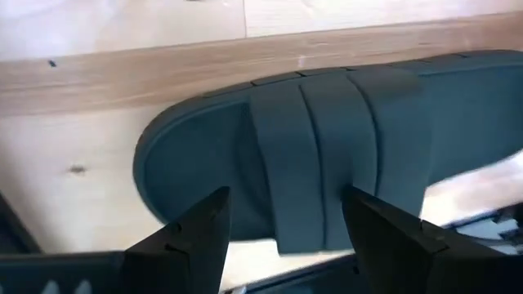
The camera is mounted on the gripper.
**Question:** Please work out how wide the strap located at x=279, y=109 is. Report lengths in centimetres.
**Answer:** About 2.3 centimetres across.

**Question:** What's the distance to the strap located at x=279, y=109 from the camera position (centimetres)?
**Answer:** The camera is 11.4 centimetres from the strap located at x=279, y=109.

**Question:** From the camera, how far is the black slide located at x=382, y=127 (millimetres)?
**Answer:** It's roughly 112 millimetres from the lens.

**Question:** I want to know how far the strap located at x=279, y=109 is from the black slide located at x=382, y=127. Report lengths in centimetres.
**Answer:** They're about 4.4 centimetres apart.

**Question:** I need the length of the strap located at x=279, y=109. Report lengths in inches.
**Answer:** Probably 3.3 inches.

